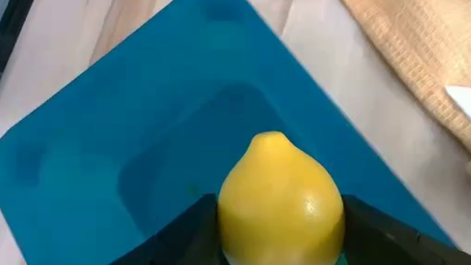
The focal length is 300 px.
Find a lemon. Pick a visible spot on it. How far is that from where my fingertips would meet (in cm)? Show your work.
Where the fingertips would meet: at (287, 208), depth ~ 10.9 cm
Lemon: at (280, 205), depth ~ 8.7 cm
Ahead = object depth - fingertip depth = 8.7 - 10.9 = -2.2 cm
Right of the fingertips ~ -0.4 cm
Down from the fingertips ~ -0.5 cm
Straight-line distance = sqrt(ahead**2 + right**2 + down**2) = sqrt((-2.2)**2 + (-0.4)**2 + (-0.5)**2) = 2.3 cm
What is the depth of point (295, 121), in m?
0.17
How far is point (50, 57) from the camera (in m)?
0.21
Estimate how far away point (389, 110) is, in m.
0.16
